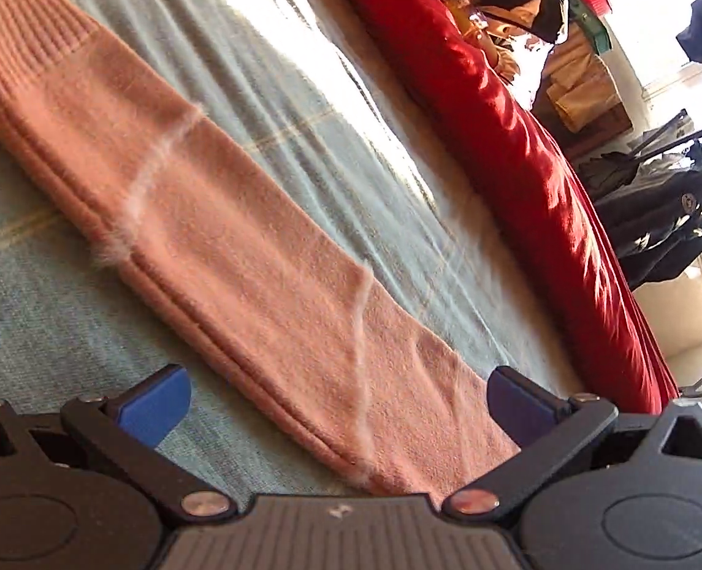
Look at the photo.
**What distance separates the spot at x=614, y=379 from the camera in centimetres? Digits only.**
64.8

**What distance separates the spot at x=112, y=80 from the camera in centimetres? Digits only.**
17.0

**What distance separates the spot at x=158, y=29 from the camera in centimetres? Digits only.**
21.1

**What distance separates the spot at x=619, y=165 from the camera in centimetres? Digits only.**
166.0

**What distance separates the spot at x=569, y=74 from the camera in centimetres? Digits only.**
141.3

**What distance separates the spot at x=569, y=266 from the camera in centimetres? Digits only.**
57.8

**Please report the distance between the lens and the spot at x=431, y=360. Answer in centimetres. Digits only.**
30.6

